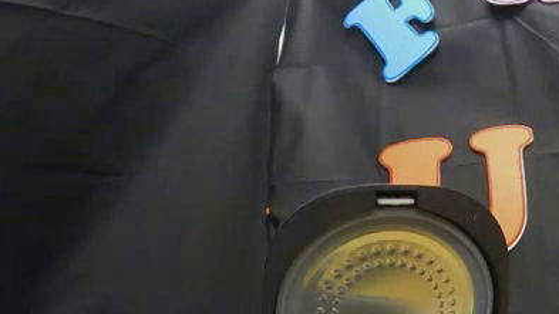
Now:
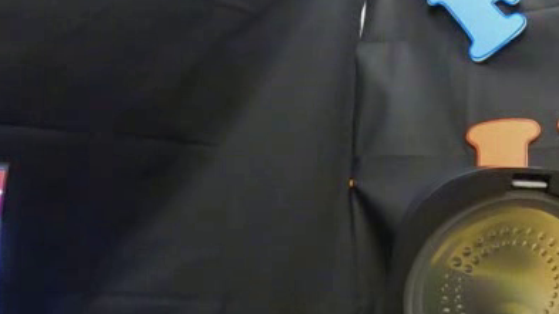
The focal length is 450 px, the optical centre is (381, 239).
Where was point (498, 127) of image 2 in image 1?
[410, 147]
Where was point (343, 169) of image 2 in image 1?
[259, 197]
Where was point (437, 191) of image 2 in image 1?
[298, 212]
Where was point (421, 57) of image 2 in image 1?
[336, 80]
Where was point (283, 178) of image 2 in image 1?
[198, 206]
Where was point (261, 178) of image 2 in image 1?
[175, 206]
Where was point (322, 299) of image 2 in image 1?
out of view
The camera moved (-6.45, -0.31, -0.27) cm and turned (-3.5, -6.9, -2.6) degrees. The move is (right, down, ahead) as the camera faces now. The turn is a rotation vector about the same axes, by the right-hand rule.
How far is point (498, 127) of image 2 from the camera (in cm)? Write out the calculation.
Match in image 1: (410, 147)
Lens distortion: too large to triangulate
Depth: about 89.4 cm
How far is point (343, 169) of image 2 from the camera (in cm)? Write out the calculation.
Match in image 1: (259, 197)
Lens distortion: too large to triangulate
Depth: about 103.1 cm
